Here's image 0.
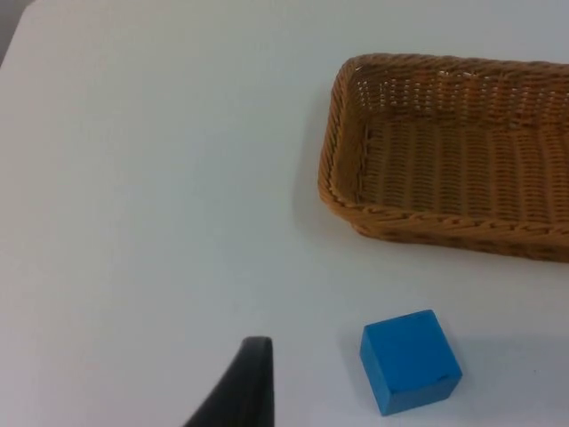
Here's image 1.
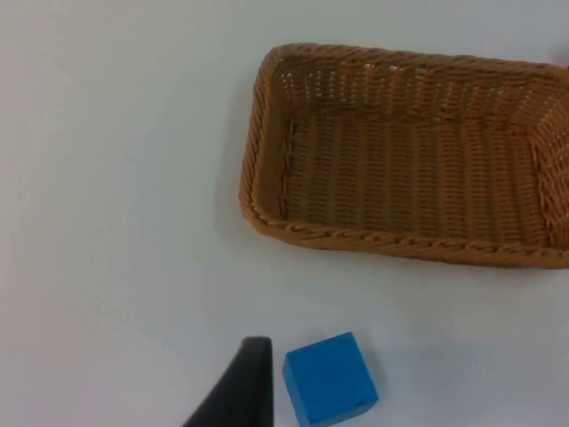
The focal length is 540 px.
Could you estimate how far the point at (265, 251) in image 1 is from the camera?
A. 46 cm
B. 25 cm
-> A
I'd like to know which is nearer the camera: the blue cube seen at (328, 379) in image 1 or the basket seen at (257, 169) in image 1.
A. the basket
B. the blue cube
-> B
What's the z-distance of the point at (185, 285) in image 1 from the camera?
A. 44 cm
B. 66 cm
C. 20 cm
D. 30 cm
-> A
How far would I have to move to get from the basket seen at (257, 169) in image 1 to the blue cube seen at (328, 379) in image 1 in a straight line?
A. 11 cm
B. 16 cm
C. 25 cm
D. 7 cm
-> B
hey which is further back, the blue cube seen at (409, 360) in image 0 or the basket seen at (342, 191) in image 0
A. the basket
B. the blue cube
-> A
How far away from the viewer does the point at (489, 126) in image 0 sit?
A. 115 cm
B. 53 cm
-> B
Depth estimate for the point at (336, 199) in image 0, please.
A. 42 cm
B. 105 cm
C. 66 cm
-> A
